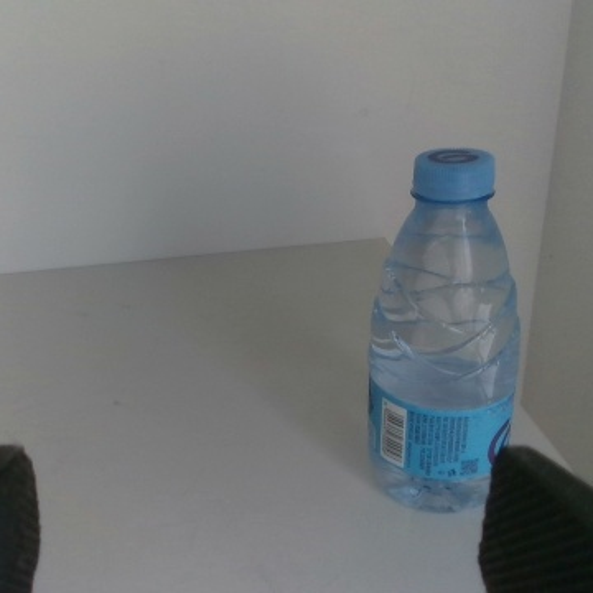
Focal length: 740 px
Question: Let's figure out how wide the blue cap is. (Unit: cm)
Answer: 3.1

Question: Estimate the bottle's real width, not how big it looks in the image. (Unit: cm)
Answer: 6.2

Question: Okay, and how long is the bottle (cm)?
Answer: 16.4

